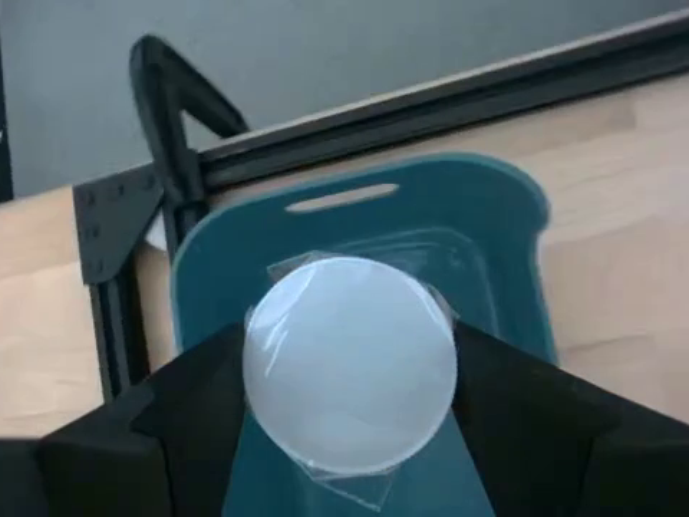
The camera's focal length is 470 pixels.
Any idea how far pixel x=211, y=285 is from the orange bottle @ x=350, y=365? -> 4.7 inches
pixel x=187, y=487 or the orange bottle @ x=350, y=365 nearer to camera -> pixel x=187, y=487
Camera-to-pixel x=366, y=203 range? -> 7.9 inches
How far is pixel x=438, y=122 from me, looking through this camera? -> 9.0 inches
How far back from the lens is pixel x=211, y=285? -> 7.9 inches
